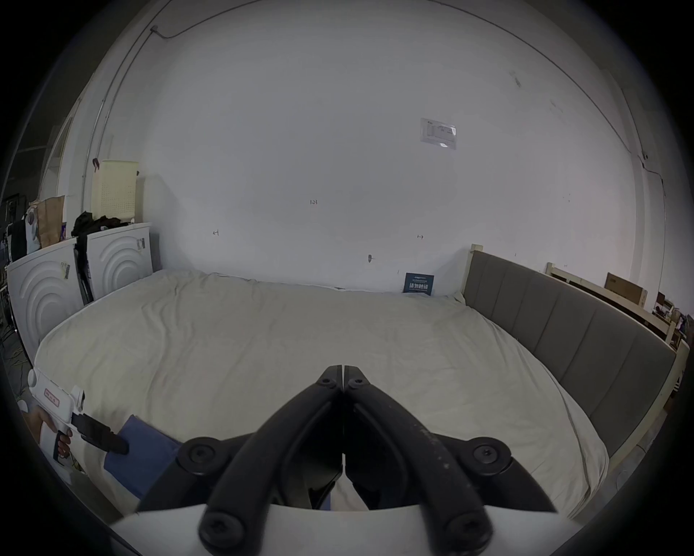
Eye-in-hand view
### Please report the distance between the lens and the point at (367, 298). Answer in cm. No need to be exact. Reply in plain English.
I'd estimate 101 centimeters.

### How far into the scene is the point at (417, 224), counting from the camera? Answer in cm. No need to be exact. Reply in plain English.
It's about 107 centimeters away.

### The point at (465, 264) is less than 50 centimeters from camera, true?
no

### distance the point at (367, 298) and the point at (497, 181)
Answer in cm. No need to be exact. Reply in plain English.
Best guess: 110 centimeters.

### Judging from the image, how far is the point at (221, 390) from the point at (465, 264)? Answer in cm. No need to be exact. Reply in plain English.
It comes to 131 centimeters.

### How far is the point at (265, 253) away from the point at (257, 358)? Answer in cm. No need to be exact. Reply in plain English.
About 78 centimeters apart.

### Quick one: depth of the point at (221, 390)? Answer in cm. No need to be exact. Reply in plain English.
I'd say 36 centimeters.

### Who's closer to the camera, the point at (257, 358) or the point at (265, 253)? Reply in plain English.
the point at (257, 358)

